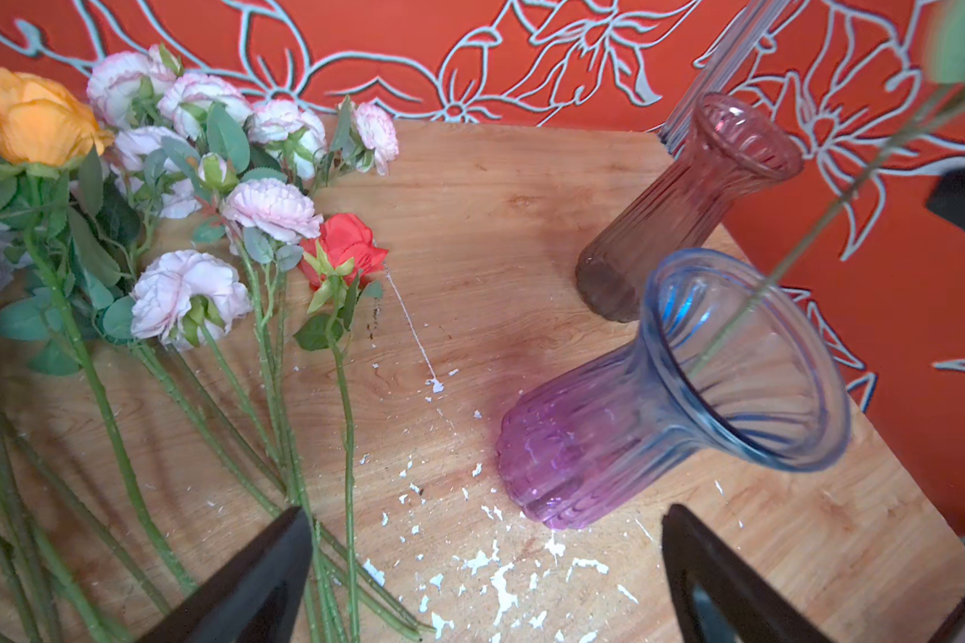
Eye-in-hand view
Which horizontal direction does the red rose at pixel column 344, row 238 take toward the vase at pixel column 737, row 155 in this image, right or left?
right

Considering only up and down in the image, which one takes the gripper away from the vase?
down

